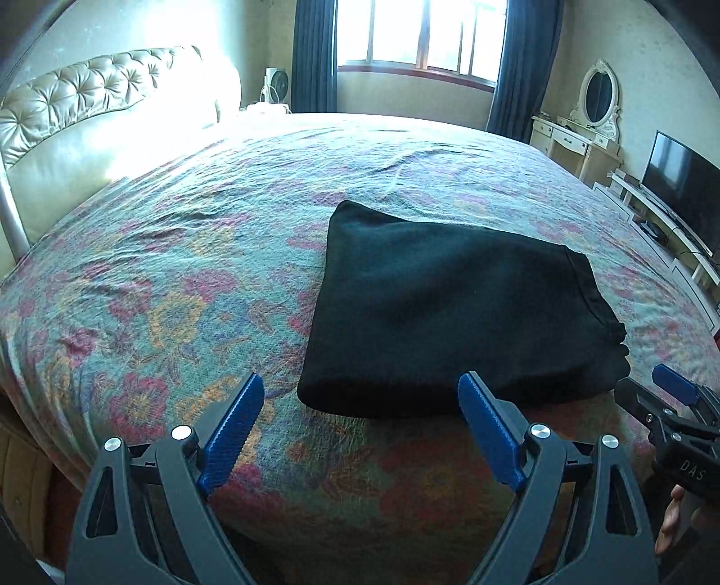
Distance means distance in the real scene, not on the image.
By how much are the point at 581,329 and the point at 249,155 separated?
774 millimetres

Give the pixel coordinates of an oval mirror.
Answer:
(593, 104)

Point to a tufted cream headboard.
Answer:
(90, 99)

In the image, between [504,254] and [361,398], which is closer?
[361,398]

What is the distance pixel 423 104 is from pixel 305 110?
1.209 meters

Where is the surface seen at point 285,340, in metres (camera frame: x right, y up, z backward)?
(-0.061, -0.035, -0.229)

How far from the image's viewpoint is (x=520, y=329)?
0.728 ft

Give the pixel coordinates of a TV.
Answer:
(684, 189)

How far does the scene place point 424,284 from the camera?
25.1cm

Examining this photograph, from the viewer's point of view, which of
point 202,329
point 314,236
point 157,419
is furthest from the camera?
point 314,236

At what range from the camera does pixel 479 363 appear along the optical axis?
0.650ft

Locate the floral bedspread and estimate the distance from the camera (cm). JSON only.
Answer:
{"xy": [179, 279], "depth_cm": 27.0}

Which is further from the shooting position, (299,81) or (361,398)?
(299,81)

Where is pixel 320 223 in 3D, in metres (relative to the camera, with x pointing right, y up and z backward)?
(-0.051, 0.102, -0.362)

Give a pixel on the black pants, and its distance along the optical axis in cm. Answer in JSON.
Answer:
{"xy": [450, 306], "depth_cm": 23.4}

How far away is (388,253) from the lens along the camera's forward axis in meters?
0.282

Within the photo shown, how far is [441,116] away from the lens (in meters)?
2.333

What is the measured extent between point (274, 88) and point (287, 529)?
107.18 inches

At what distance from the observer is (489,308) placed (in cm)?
23.6

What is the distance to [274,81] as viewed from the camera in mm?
1786

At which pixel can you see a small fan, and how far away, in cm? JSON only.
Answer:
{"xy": [276, 85], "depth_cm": 183.7}

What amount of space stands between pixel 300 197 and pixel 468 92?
287.0 centimetres

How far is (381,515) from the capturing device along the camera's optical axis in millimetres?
136
